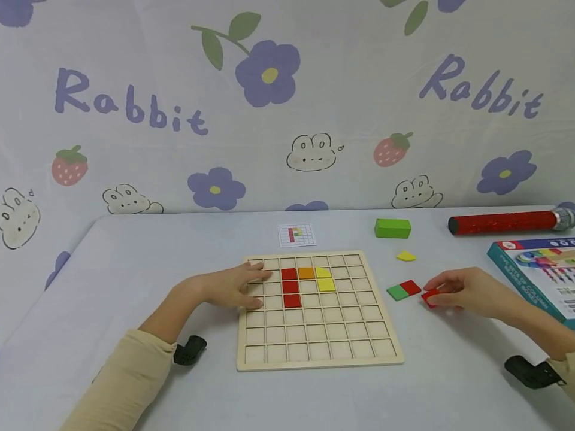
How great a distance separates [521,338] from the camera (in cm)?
44.2

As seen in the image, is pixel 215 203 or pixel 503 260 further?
pixel 215 203

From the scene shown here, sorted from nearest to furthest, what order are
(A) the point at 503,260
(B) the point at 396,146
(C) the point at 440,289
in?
1. (C) the point at 440,289
2. (A) the point at 503,260
3. (B) the point at 396,146

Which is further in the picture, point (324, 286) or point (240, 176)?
point (240, 176)

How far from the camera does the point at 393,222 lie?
0.612 metres

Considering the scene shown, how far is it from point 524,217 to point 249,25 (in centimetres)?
62.1

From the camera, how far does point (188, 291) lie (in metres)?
0.393

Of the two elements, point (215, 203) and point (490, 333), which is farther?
point (215, 203)

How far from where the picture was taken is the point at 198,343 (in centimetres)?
41.7

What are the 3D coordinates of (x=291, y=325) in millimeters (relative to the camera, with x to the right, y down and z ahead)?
(5, 179, 459)

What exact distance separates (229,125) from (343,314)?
0.402 metres

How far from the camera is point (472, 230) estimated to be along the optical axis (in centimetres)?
62.2

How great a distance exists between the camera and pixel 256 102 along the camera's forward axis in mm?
526

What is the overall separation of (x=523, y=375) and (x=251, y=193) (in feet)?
1.718

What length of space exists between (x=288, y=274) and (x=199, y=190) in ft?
0.929

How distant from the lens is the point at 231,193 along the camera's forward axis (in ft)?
2.180

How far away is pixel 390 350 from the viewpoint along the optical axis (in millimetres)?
428

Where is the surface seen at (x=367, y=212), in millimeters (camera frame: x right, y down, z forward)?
(174, -6, 689)

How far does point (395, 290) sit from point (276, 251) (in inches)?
8.56

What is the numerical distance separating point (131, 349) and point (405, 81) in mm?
592

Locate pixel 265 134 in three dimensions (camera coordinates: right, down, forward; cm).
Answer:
(-4.1, -16.6, 57.2)

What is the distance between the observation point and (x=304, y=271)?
0.539 m

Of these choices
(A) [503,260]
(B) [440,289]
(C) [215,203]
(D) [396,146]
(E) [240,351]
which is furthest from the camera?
(C) [215,203]
